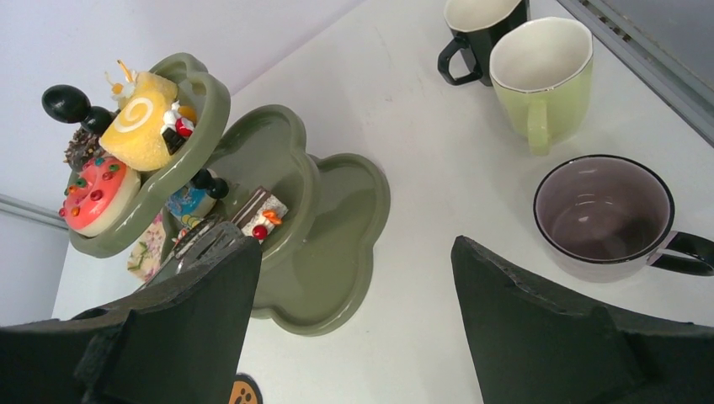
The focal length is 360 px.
- lateral move to align with the dark-rimmed mug @ 603,204: 8.7 inches to the right
- TCP to the dark-rimmed mug @ 603,204 along tool axis: 4.8 inches
- the green mug @ 541,55 L-R distance from jaws: 7.0 inches to the right
- the black mug @ 482,20 distance (gripper tips): 13.2 inches
- TCP to the green mug @ 541,55 along tool axis: 9.7 inches
